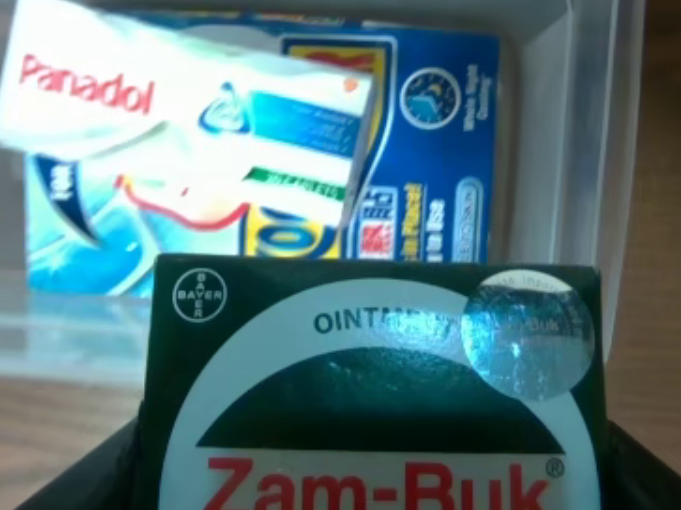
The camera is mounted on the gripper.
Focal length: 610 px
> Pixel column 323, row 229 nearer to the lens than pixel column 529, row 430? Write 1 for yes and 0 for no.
0
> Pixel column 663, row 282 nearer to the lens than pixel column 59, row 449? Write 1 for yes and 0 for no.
1
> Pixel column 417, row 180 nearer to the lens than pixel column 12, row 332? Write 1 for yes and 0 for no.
1
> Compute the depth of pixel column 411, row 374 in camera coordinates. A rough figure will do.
8 centimetres.
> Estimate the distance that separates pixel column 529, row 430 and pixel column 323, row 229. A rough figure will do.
16 centimetres.
